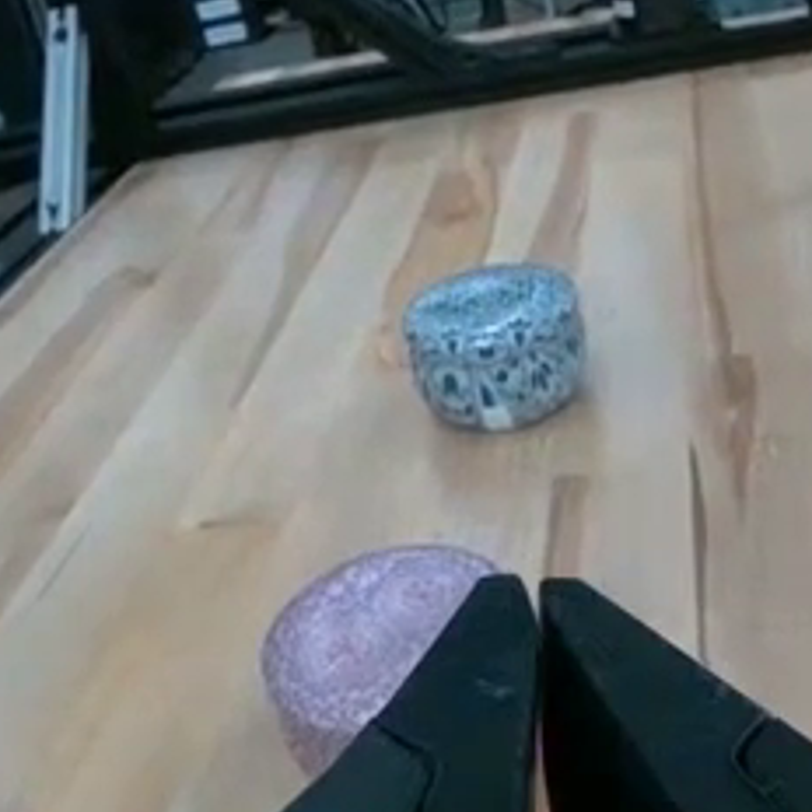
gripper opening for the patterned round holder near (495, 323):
5.7 centimetres
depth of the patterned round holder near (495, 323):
37.5 centimetres
